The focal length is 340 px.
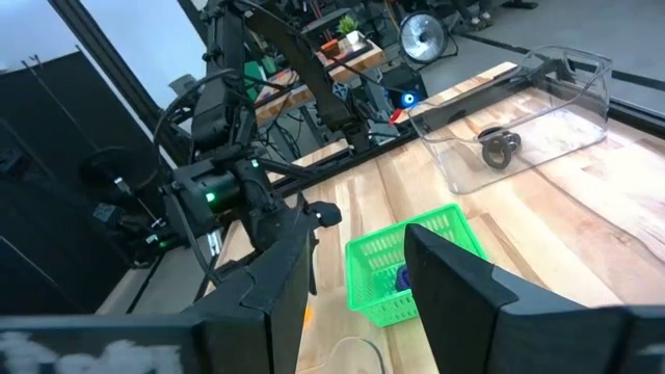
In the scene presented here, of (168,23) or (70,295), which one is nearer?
(70,295)

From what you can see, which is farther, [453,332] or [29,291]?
[29,291]

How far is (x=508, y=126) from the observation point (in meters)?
0.449

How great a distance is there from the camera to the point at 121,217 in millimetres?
780

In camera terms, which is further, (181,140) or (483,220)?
(181,140)

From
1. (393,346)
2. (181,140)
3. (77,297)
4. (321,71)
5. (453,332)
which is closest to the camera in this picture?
(453,332)

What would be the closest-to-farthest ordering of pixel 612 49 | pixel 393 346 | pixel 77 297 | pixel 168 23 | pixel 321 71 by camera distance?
pixel 393 346, pixel 321 71, pixel 612 49, pixel 77 297, pixel 168 23

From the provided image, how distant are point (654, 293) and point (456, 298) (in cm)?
33.8

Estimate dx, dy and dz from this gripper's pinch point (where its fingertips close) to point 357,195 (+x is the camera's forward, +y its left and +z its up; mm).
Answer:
(533, -41, -2)

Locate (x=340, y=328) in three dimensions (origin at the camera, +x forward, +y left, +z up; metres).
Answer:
(0.413, -0.012, -0.176)

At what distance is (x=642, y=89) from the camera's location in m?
1.786

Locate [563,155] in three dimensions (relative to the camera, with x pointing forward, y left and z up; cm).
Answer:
(47.5, -33.0, 4.2)

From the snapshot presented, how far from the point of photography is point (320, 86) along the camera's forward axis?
640mm

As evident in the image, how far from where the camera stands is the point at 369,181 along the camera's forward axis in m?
0.664

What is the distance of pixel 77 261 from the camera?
8.595 ft

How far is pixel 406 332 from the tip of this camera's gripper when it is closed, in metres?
0.303

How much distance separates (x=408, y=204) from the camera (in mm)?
551

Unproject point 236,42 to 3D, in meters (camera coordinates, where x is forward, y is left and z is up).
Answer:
(0.447, 0.125, 0.190)

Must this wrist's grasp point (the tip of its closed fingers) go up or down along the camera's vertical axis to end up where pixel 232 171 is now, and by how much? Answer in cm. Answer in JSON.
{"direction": "up", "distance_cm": 3.4}

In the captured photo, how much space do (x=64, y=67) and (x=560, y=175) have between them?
3.727m

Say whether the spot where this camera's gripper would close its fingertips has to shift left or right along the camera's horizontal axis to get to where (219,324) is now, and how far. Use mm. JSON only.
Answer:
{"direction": "left", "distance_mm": 23}

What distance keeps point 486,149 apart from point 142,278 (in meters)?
3.076

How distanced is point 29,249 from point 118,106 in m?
1.506

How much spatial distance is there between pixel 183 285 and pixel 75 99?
190.9cm

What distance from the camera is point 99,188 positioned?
108.34 inches

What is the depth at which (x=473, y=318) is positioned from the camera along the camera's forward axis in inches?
2.65

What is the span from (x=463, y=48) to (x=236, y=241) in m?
3.671
